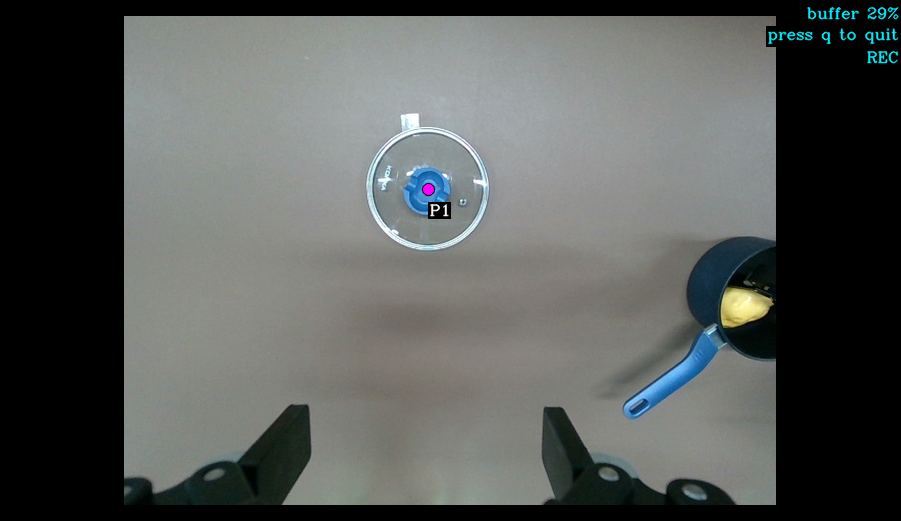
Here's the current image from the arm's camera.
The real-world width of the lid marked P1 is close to 0.172 m.
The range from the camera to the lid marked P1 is 0.521 m.
